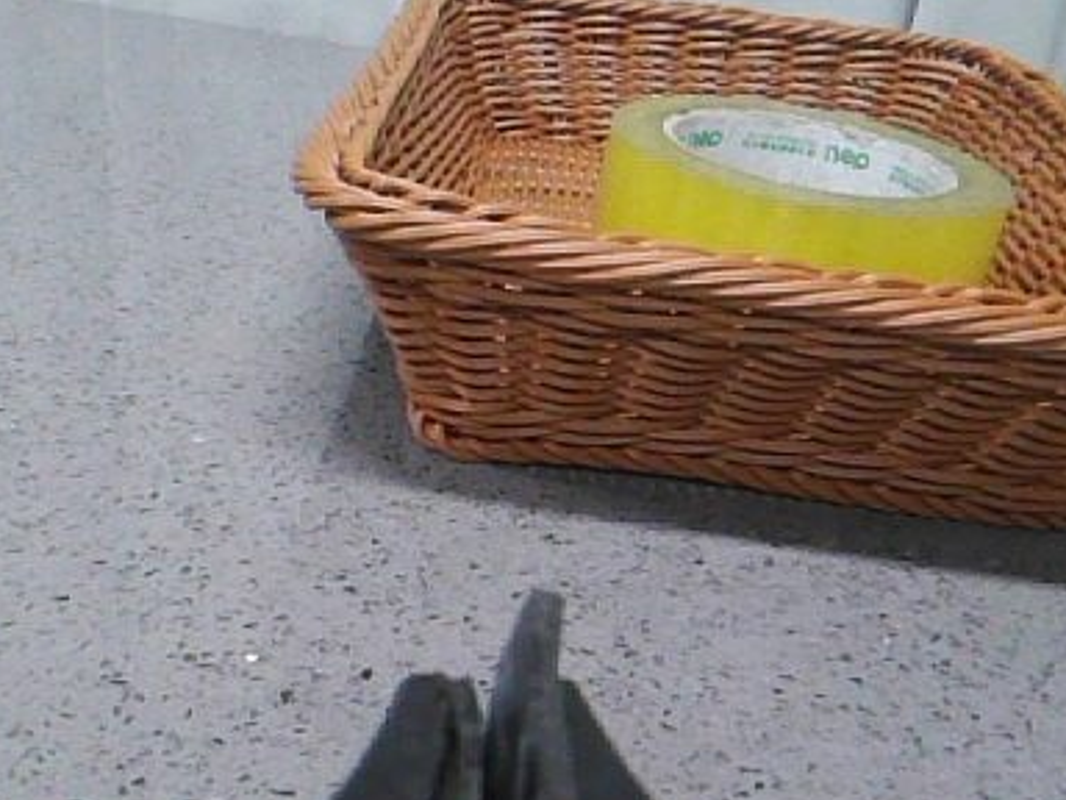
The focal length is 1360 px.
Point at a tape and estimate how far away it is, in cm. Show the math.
Pixel: (842, 206)
Opposite edges: (605, 154), (1006, 214)
Apparent span = sqrt((1006 - 605)^2 + (214 - 154)^2) = 405 px
Real span: about 10.5 cm
Depth = focal length * real span / apparent span = 1360 * 10.5 / 405 = 35.3 cm
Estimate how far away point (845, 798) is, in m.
0.23
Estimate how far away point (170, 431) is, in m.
0.32
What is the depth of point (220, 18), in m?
0.74
